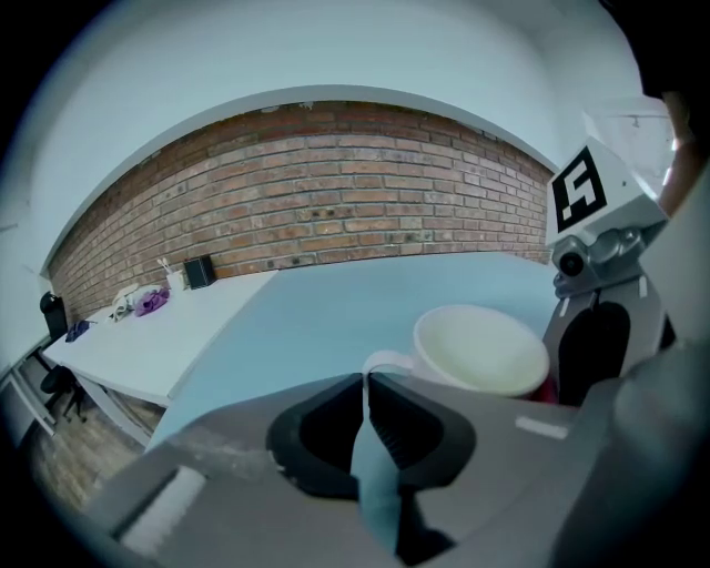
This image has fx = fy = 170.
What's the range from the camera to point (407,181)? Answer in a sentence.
The scene depth at point (407,181) is 589 mm.
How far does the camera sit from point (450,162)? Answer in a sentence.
Point (450,162) has a depth from the camera of 574 mm.
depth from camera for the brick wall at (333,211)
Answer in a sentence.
The brick wall at (333,211) lies at roughly 593 mm from the camera.
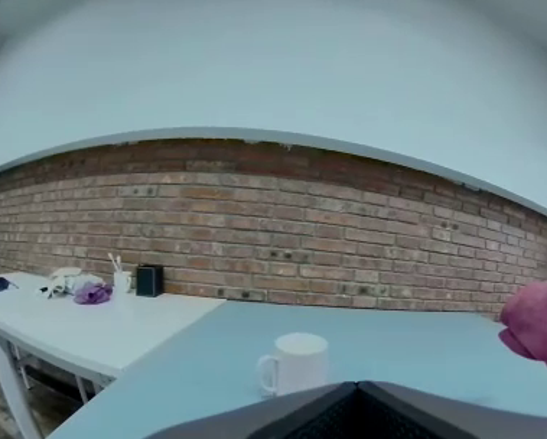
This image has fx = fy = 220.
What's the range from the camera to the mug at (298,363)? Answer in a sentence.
The scene depth at the mug at (298,363) is 245 mm.
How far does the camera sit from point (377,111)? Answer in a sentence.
Point (377,111) has a depth from the camera of 746 mm.
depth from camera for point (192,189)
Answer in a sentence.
Point (192,189) lies at roughly 948 mm from the camera.
